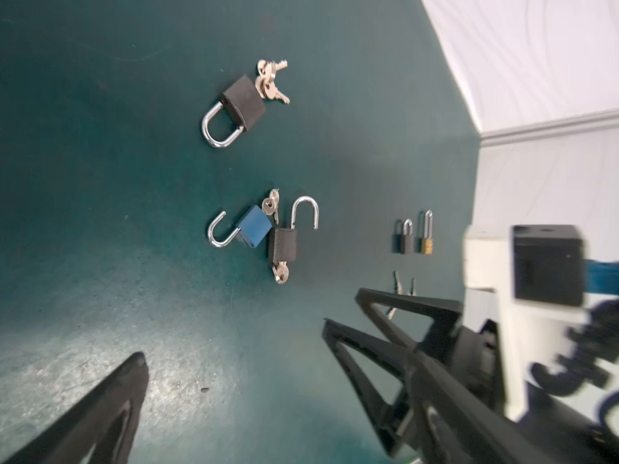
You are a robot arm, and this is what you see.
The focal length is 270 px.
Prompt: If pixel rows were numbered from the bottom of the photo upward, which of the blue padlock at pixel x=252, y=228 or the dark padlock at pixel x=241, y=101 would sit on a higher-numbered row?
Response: the dark padlock

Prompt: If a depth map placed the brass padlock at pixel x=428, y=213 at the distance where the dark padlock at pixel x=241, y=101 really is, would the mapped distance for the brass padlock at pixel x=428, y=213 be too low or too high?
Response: too low

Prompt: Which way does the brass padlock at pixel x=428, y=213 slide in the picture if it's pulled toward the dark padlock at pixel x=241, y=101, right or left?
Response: left

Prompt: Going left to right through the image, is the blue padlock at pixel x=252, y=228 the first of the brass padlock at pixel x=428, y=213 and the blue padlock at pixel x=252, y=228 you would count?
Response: yes

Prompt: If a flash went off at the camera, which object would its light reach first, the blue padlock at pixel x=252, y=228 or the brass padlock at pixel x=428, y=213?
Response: the blue padlock

